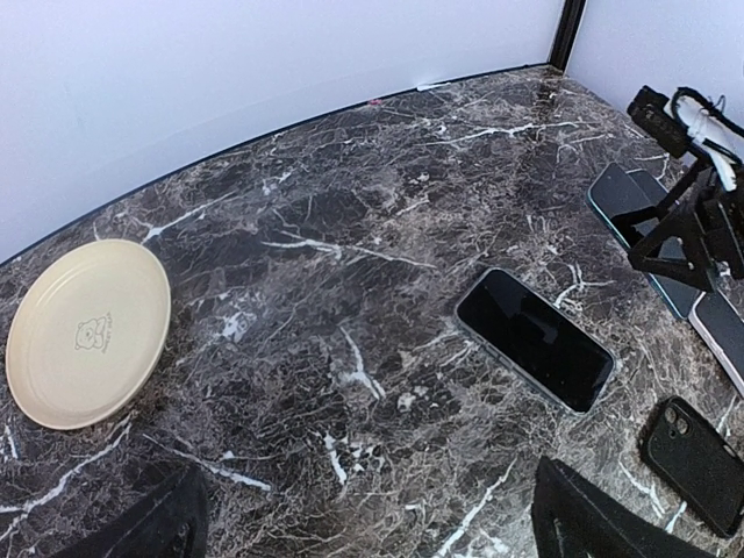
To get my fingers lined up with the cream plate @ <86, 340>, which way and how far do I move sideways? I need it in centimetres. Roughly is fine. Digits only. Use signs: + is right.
-27
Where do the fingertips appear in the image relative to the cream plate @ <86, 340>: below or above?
below
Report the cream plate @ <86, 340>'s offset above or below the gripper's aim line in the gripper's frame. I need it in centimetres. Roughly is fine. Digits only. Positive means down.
9
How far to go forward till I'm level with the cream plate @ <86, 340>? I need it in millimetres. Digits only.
203
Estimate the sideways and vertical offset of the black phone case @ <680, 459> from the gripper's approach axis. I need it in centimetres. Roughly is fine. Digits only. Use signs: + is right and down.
(28, 16)
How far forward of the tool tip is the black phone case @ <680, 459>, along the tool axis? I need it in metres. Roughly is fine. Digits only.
0.10
